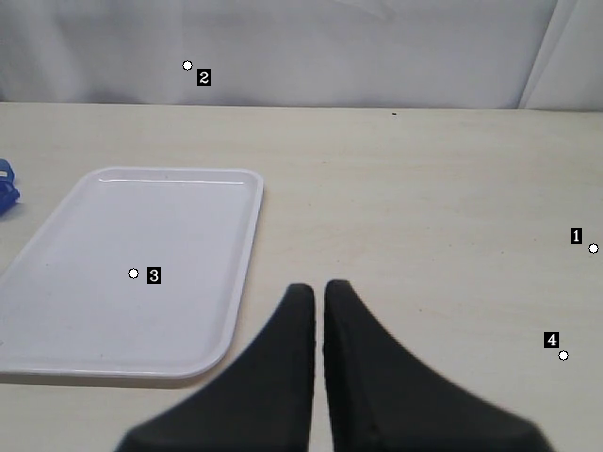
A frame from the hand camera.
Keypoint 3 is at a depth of 15.9 inches.
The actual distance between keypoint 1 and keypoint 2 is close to 21.8 inches.
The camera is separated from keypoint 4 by 13.2 inches.
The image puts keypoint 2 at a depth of 26.6 inches.
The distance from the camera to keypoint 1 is 16.9 inches.
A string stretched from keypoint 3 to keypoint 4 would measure 13.5 inches.
